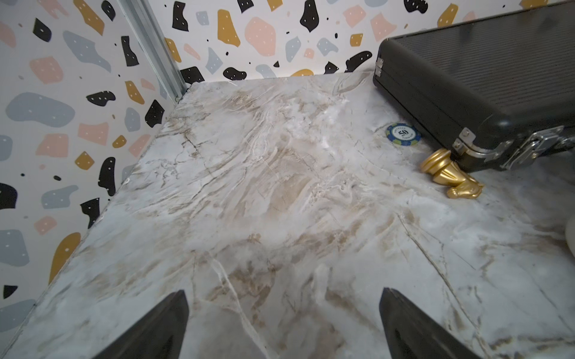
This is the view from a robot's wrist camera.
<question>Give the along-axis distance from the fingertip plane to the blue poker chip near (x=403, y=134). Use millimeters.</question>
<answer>204 millimeters</answer>
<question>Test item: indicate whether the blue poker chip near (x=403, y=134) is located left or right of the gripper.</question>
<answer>right</answer>
